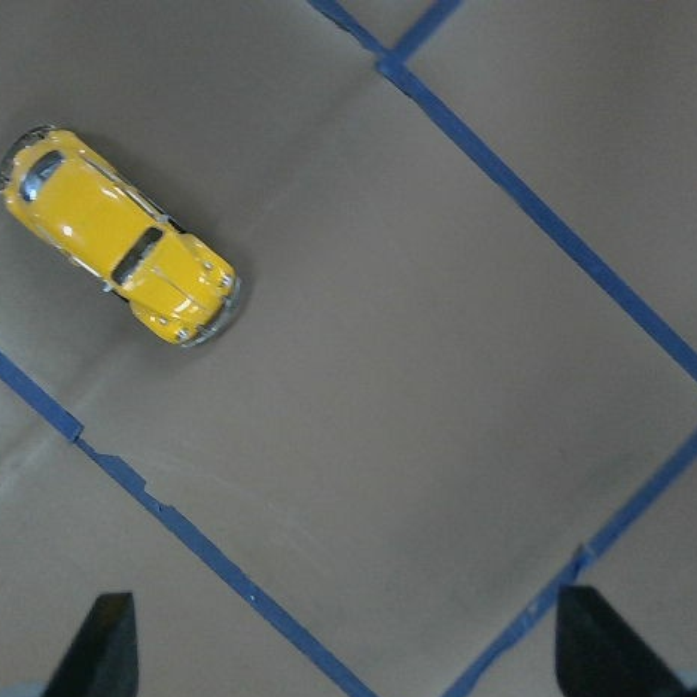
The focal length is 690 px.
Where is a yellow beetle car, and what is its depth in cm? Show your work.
Position in the image: (64, 192)
Endpoints: (12, 148), (224, 326)
Size in the image = √((224 − 12)² + (326 − 148)²) = 277 px
True size ≈ 13.1 cm
Distance from the camera = focal length × true size / size in the image = 690 × 13.1 / 277 = 32.6 cm
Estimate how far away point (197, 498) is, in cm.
35.2
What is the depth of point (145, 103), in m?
0.34
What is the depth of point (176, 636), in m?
0.35
